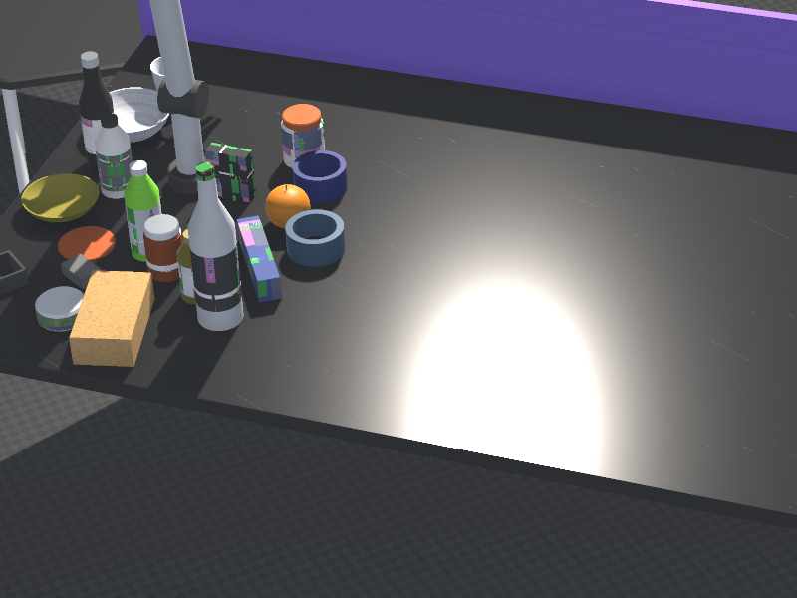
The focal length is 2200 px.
| lens-to-surface at [40, 212] distance (meters) | 3.9 |
| the bottle at [214, 257] z distance from camera (meters) | 3.5 |
| the box at [112, 318] to the bottle at [214, 257] dist (meters) | 0.2 |
| the surface at [321, 454] observed depth (meters) | 4.7 |
| distance between the jar at [301, 132] and the surface at [81, 336] (meters) | 0.6 |
| depth of the box at [112, 318] (meters) | 3.6 |
| distant one of the surface at [114, 65], the jar at [301, 132] | surface at [114, 65] |
| the surface at [321, 454] distance from the surface at [40, 212] (meters) | 1.0 |
